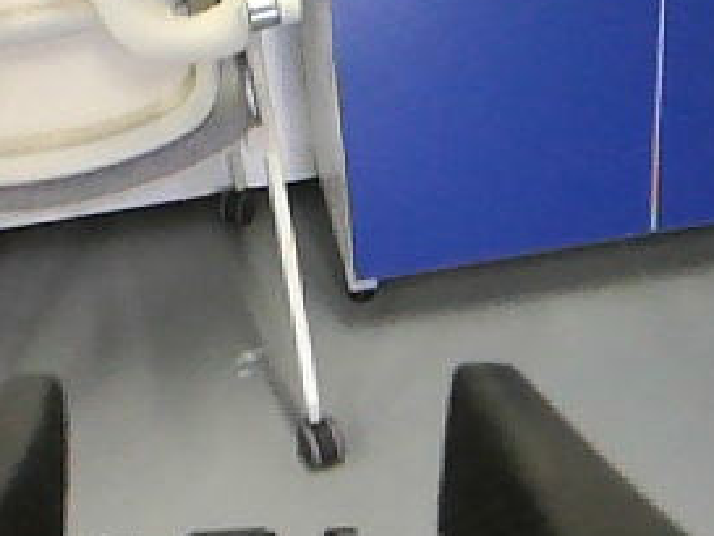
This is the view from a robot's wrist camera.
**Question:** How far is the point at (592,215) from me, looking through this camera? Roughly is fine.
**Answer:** about 1.7 m

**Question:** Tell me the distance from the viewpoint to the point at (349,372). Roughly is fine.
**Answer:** about 1.7 m

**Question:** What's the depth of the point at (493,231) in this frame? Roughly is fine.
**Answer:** about 1.7 m

